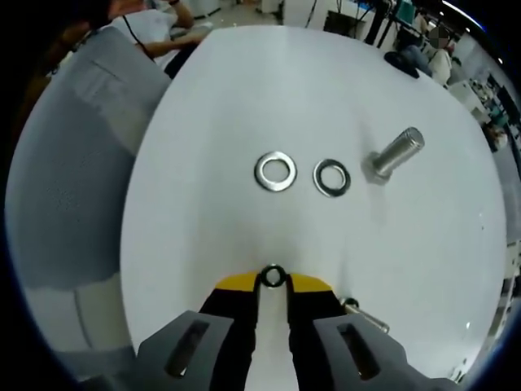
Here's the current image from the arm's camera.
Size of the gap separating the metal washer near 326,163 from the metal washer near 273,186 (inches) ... 0.6
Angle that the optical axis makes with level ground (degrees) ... 73
